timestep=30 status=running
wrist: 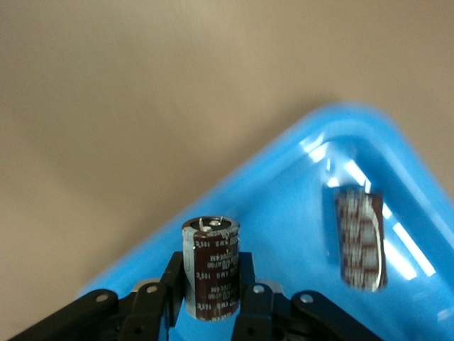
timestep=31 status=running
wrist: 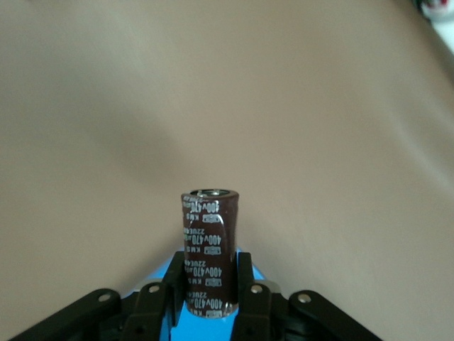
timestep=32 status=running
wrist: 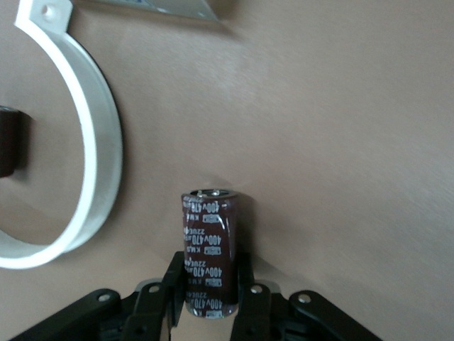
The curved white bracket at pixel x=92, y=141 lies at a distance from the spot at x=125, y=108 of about 3.0 cm.
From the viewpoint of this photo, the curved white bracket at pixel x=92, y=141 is 14.7 cm away.
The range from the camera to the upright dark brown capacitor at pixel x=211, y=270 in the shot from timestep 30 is 12.7 cm.
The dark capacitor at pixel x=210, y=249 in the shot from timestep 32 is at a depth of 13.1 cm.
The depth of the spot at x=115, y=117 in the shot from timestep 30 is 20.5 cm.
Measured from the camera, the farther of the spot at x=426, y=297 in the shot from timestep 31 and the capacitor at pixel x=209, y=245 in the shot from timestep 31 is the spot at x=426, y=297 in the shot from timestep 31.
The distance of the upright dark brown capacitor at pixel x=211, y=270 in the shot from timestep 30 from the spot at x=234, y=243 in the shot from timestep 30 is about 1.7 cm.
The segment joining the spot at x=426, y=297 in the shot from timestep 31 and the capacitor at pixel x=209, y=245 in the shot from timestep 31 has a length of 34.4 cm.
